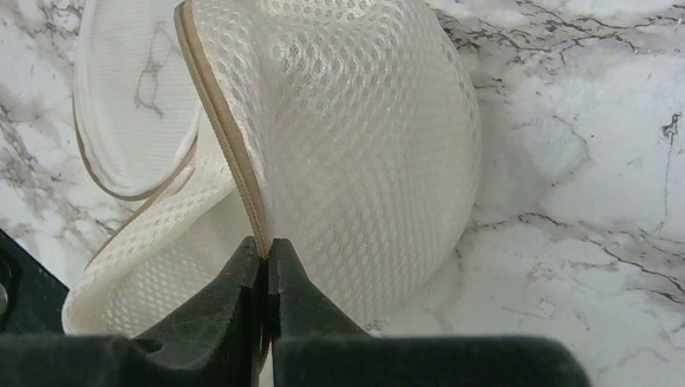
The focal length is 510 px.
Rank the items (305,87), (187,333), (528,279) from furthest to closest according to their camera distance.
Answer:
(528,279) > (305,87) > (187,333)

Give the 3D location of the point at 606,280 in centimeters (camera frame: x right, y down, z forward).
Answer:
(10.2, 3.4, 21.1)

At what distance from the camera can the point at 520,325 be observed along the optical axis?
227mm

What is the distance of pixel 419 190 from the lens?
178 mm

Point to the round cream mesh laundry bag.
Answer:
[364,133]

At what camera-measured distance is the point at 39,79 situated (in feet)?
1.209

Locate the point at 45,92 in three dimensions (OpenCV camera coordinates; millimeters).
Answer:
(-226, -77, 366)

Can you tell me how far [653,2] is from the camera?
195mm

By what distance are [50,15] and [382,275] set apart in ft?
1.086

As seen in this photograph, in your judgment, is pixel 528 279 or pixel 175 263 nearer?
pixel 175 263

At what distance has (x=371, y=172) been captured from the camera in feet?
0.521

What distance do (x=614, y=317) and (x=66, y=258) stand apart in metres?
0.355

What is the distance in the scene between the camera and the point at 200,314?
0.087 m

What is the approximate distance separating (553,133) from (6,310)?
439mm

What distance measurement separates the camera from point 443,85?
0.176 meters

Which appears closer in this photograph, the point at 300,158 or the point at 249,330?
the point at 249,330

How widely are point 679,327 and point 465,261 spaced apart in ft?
0.260

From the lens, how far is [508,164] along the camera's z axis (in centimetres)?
22.3
